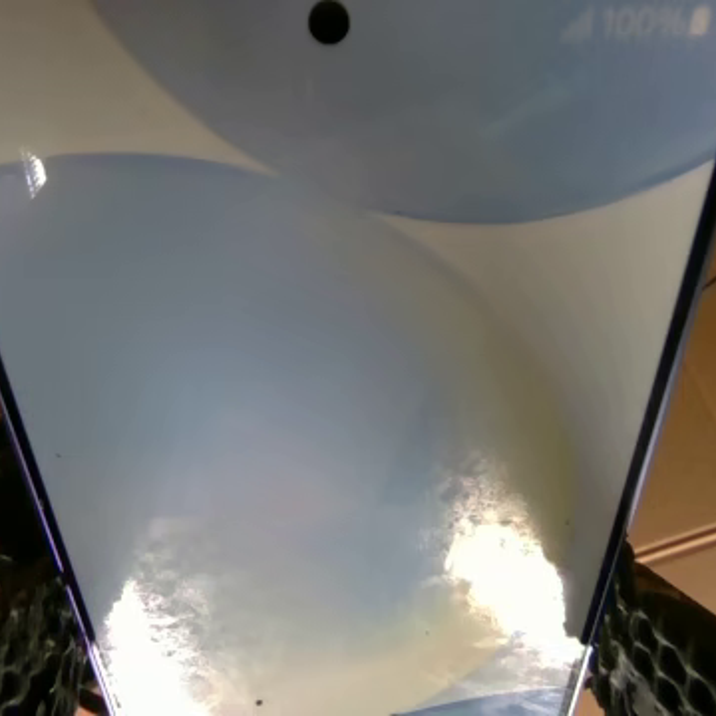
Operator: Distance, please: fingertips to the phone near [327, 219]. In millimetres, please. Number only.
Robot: 58
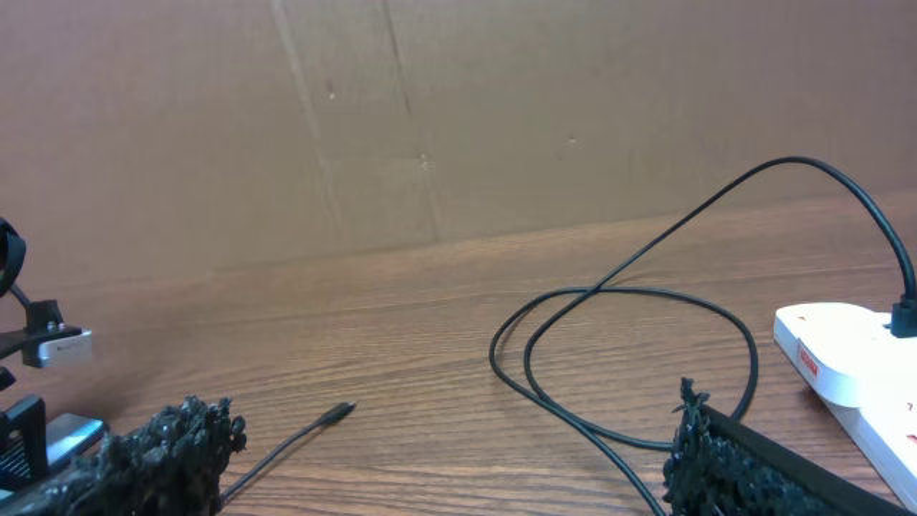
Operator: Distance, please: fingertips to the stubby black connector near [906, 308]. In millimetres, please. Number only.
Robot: 312
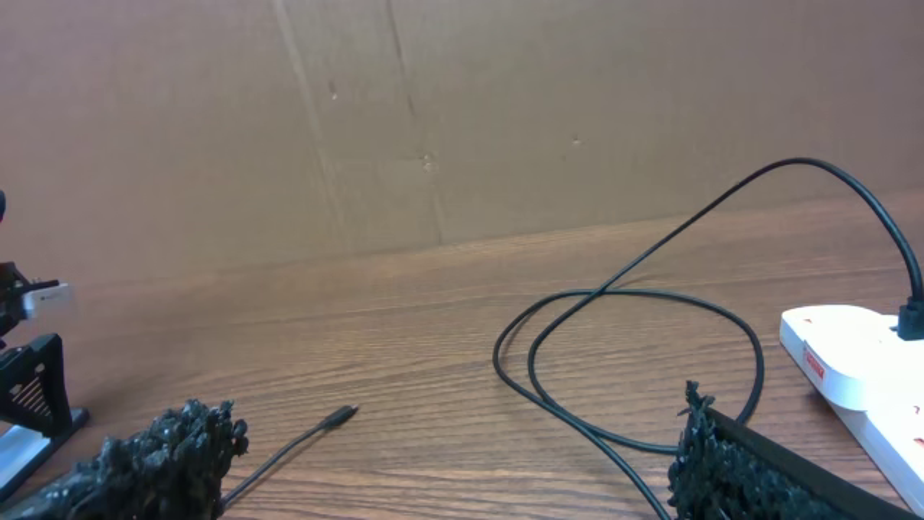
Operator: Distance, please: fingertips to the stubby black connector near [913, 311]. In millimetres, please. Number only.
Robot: 315
